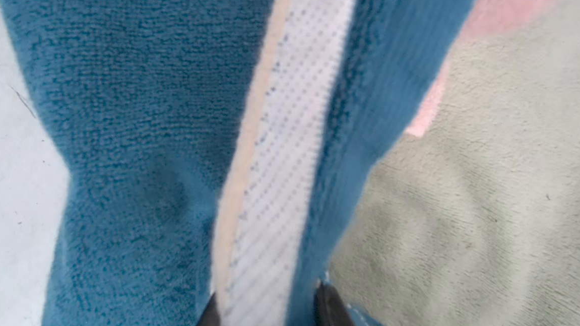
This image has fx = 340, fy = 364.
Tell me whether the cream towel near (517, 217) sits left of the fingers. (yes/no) No
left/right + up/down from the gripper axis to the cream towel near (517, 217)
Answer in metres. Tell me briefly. You'd move 0.122 metres right and 0.034 metres down.
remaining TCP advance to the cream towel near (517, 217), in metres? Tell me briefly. Estimated 0.072 metres.
